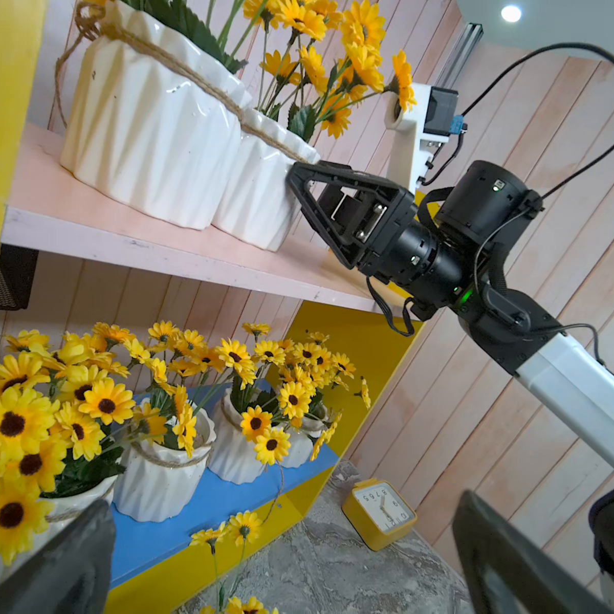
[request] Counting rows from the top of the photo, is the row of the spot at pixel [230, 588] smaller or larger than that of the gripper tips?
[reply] The row number is larger for the spot at pixel [230, 588].
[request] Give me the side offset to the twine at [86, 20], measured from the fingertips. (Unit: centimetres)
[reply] I'd say 10.5 centimetres to the left.
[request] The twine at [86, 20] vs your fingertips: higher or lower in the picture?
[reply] The twine at [86, 20] is higher in the picture.
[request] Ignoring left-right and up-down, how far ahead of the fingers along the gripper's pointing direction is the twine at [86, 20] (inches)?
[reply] I'd say 6.6 inches.
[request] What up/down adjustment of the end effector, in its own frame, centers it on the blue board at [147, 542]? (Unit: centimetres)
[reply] It's 22.5 centimetres down in the gripper's frame.
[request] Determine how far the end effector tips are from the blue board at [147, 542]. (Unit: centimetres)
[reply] Looks like 28.7 centimetres.
